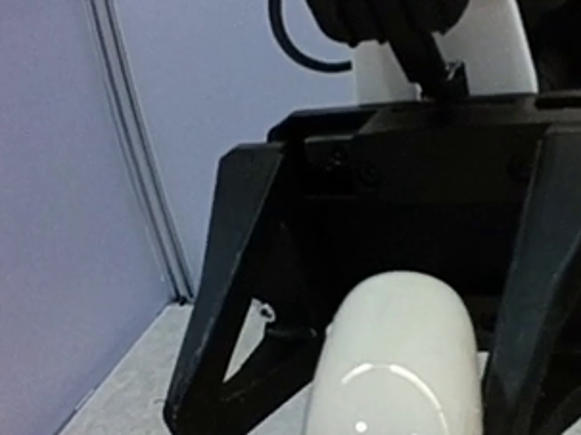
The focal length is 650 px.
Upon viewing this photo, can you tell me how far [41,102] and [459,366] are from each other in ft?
2.676

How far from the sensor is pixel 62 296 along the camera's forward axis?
81.8 cm

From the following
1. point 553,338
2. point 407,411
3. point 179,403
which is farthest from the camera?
point 179,403

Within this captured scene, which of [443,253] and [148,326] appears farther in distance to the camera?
[148,326]

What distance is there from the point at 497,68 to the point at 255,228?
75 mm

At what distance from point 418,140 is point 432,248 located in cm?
3.1

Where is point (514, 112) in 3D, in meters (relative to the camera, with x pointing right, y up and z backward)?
(0.053, 0.025, -0.147)

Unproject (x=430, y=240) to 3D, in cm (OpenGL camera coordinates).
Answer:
(3.6, -0.6, -16.7)

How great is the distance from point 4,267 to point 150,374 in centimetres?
23.6

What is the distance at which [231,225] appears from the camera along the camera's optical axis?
0.508 ft

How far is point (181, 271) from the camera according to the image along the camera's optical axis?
105.0 cm

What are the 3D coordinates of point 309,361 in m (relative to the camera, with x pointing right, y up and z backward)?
(0.005, -0.038, -0.172)

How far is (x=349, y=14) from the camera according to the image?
0.465 feet

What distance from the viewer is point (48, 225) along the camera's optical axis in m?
0.804

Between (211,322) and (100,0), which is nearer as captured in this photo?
(211,322)

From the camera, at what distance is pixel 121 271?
0.939 meters

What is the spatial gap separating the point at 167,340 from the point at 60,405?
185mm

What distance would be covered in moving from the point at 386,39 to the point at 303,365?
8.5 centimetres

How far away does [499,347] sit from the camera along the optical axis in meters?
0.104

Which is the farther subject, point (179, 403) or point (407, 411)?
point (179, 403)

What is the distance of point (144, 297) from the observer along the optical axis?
38.71 inches

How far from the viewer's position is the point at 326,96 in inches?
33.12

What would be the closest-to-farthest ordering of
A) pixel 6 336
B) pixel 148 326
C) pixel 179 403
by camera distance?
pixel 179 403 < pixel 6 336 < pixel 148 326
